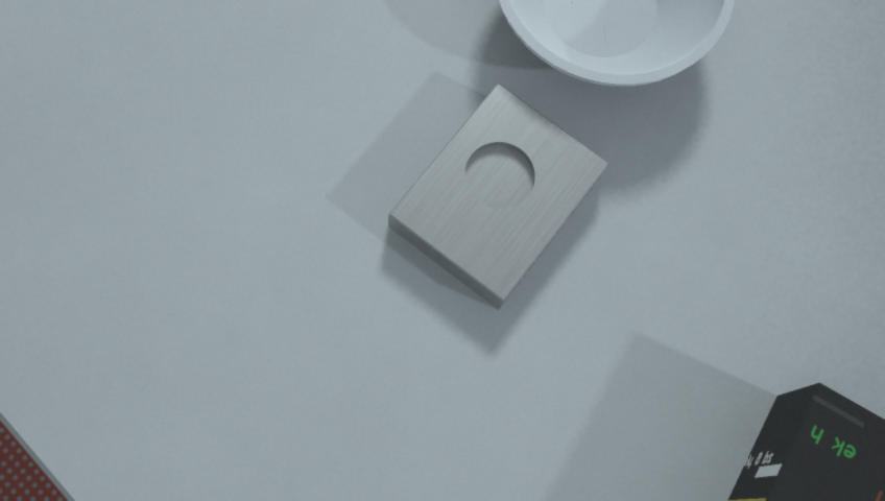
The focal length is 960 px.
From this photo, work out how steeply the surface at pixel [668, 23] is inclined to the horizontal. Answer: Approx. 41°
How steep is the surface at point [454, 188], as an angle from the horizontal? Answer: Approx. 0°
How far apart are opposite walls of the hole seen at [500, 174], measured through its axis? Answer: Approx. 0.024 m
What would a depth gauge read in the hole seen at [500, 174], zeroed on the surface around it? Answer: Approx. 0.003 m
